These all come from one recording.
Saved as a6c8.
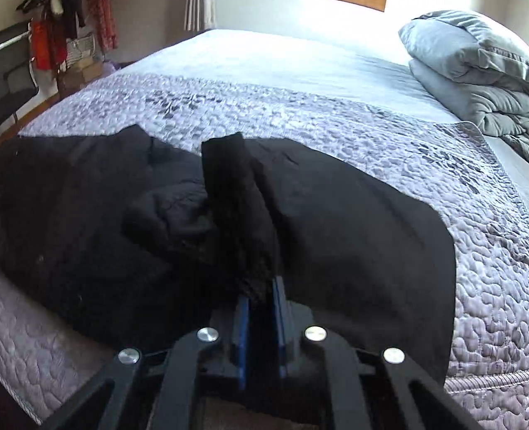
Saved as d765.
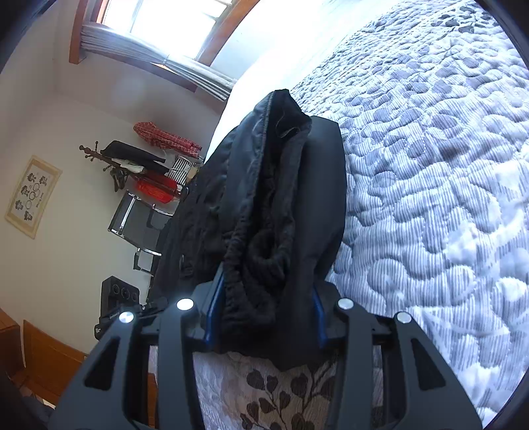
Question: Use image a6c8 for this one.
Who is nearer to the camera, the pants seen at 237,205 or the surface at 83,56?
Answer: The pants seen at 237,205

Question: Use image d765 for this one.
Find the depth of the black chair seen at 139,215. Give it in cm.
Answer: Roughly 160.9cm

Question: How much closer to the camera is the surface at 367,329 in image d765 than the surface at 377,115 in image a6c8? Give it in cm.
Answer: 50.0cm

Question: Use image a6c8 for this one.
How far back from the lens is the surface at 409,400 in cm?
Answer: Roughly 4.4cm

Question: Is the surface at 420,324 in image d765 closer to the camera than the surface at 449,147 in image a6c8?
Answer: Yep

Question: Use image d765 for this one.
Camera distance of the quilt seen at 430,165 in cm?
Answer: Roughly 9.6cm

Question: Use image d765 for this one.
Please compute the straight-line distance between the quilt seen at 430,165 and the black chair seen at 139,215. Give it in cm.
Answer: Roughly 197.4cm

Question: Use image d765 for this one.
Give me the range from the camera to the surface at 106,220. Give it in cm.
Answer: Roughly 173.1cm

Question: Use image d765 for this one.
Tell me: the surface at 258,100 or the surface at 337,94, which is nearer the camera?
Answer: The surface at 337,94

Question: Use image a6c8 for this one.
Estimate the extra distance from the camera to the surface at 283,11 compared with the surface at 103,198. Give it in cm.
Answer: Roughly 125.1cm

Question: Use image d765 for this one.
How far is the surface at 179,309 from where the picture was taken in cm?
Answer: Roughly 7.3cm

